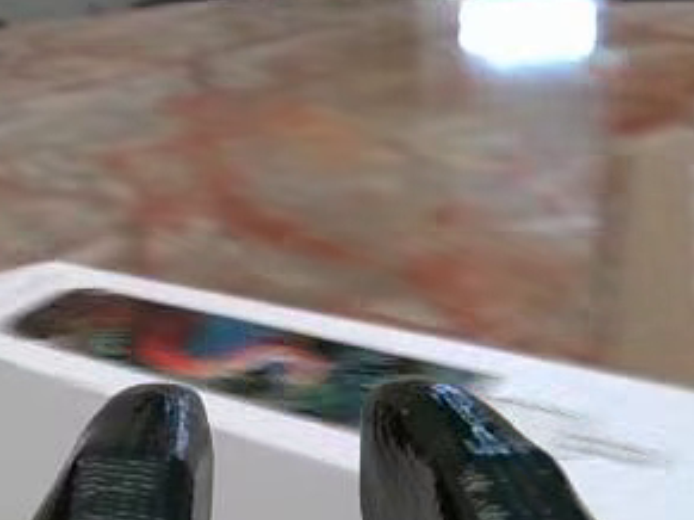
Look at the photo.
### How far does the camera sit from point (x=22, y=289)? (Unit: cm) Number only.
29.7

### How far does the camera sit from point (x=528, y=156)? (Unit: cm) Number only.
46.6

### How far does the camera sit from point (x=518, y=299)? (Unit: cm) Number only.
34.0

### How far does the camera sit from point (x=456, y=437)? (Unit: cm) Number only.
8.2

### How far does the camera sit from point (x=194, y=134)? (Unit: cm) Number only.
55.8

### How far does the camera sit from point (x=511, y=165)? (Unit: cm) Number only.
45.5

